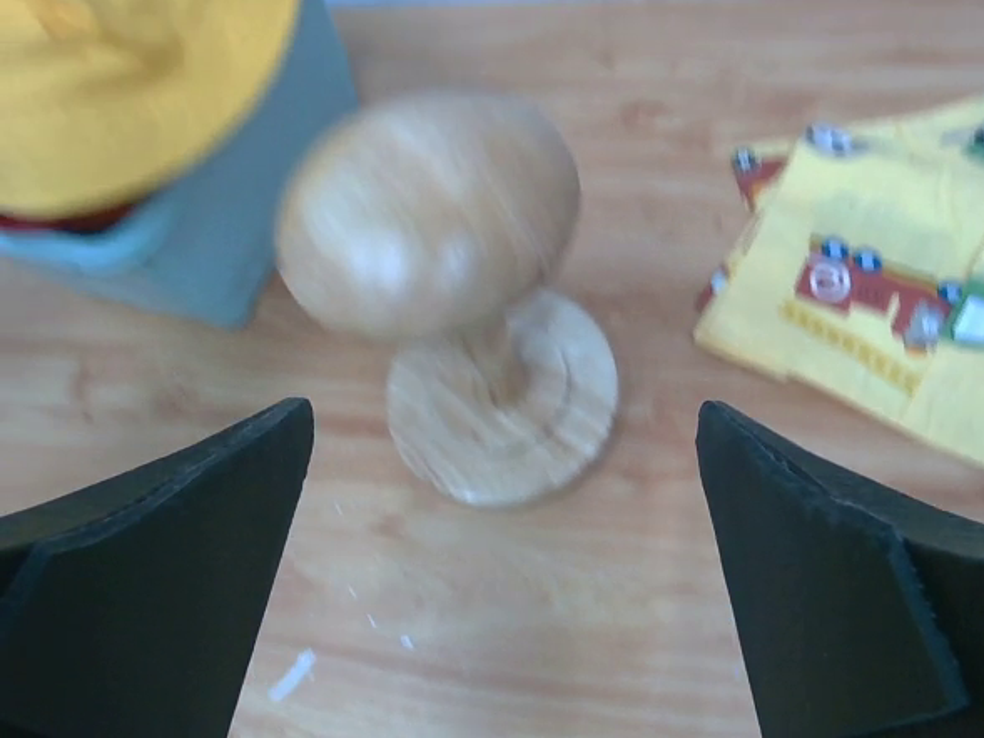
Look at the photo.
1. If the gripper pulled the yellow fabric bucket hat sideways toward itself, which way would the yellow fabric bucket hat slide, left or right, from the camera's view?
Right
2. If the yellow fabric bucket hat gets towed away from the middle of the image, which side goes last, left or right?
Right
